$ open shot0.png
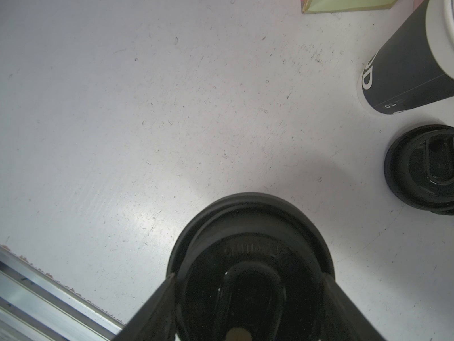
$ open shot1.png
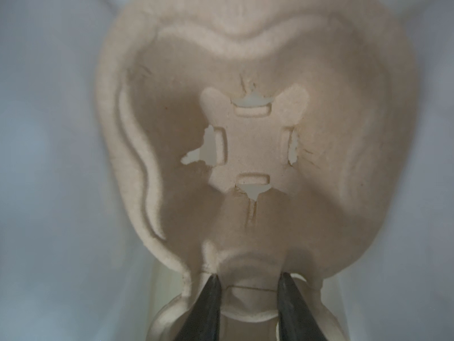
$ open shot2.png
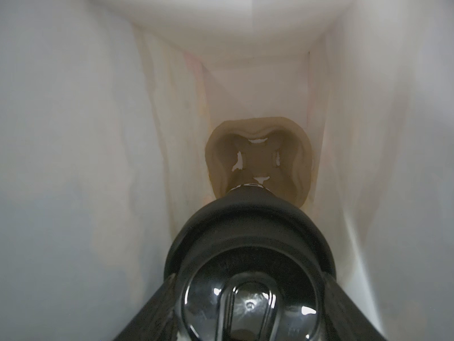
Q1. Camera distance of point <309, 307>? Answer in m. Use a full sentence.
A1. The distance between the camera and point <309, 307> comes out to 0.076 metres.

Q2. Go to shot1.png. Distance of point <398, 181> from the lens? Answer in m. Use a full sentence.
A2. From where the picture was taken, point <398, 181> is about 0.059 metres away.

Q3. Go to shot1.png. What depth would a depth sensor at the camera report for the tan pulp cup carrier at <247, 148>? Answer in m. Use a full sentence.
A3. From the lens, the tan pulp cup carrier at <247, 148> is about 0.087 metres away.

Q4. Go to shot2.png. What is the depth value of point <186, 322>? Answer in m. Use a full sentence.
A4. The distance between the lens and point <186, 322> is 0.082 metres.

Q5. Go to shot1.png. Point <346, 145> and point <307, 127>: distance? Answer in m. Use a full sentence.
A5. The distance of point <346, 145> from point <307, 127> is about 0.015 metres.

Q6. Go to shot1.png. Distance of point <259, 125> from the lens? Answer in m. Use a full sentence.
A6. The depth of point <259, 125> is 0.079 metres.

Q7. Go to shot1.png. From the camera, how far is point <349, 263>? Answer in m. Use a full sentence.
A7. Point <349, 263> has a depth from the camera of 0.075 metres.

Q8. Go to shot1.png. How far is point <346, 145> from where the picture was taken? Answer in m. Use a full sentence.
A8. Relative to the camera, point <346, 145> sits at a depth of 0.063 metres.

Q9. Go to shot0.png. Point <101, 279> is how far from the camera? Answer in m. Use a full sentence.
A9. The distance from the camera to point <101, 279> is 0.219 metres.

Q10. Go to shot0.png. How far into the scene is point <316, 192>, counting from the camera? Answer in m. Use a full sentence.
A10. Point <316, 192> appears at a camera distance of 0.211 metres.

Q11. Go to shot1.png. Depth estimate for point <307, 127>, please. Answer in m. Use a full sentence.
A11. Along the camera's viewing axis, point <307, 127> is 0.072 metres out.

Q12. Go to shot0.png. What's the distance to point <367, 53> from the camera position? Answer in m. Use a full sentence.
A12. Looking through the camera, point <367, 53> is about 0.218 metres away.

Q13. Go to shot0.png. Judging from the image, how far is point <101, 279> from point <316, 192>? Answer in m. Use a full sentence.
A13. The distance of point <101, 279> from point <316, 192> is about 0.259 metres.

